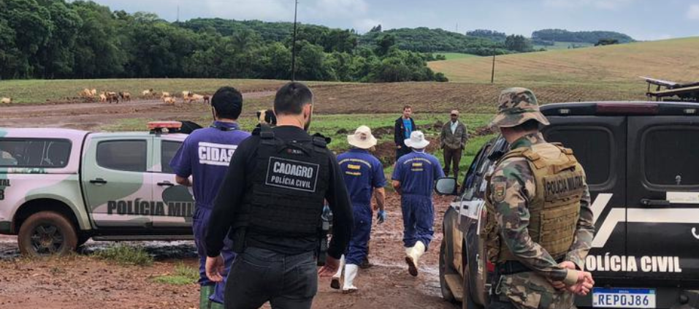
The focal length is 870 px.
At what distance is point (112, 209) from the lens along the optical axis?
10830mm

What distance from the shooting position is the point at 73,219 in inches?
427

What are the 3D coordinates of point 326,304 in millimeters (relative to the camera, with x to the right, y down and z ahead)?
(-237, 1477, 8615)

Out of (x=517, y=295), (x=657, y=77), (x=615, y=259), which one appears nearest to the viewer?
(x=517, y=295)

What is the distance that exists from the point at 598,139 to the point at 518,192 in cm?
207

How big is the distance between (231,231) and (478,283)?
7.47 ft

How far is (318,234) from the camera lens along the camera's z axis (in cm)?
457

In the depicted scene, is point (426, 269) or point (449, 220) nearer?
point (449, 220)

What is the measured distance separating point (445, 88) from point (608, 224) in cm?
4480

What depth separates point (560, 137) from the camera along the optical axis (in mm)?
6383

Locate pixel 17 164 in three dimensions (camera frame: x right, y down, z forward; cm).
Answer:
(-420, 14, 1068)

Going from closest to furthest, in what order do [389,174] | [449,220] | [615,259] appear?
1. [615,259]
2. [449,220]
3. [389,174]

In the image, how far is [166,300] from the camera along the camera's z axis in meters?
8.60

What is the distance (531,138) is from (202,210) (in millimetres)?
2300

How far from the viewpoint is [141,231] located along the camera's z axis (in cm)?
1092

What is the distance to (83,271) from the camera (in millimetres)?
9844

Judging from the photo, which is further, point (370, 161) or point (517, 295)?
point (370, 161)

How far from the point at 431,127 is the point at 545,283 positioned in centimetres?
2651

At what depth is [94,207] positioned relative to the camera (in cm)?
1079

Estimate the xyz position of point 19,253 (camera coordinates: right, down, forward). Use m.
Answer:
(-4.29, 1.29, 11.04)

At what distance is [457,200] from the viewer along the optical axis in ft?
26.3

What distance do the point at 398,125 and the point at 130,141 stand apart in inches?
296

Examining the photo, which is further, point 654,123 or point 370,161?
point 370,161
